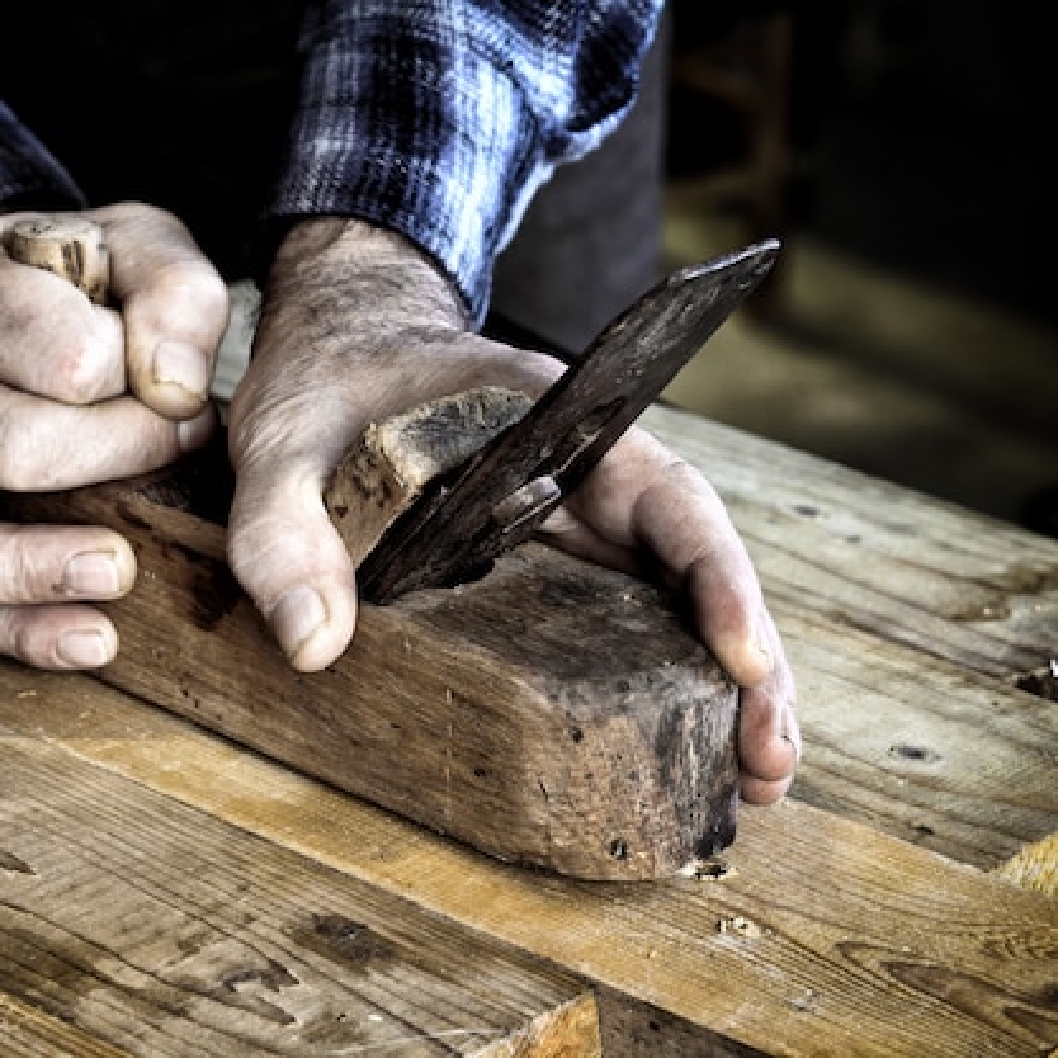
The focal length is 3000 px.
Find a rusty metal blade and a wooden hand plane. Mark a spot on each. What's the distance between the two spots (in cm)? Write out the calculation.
Rusty metal blade: at (561, 432), depth ~ 71.0 cm
Wooden hand plane: at (473, 640), depth ~ 72.3 cm
Difference in the image plane ~ 5.4 cm
Depth difference = 72.3 - 71.0 = 1.3 cm
Total distance = sqrt(difference in the image plane**2 + depth difference**2) = sqrt(5.4**2 + 1.3**2) = 5.6 cm
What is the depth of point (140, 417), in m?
0.815
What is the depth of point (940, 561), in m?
0.885
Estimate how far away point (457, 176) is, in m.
0.892
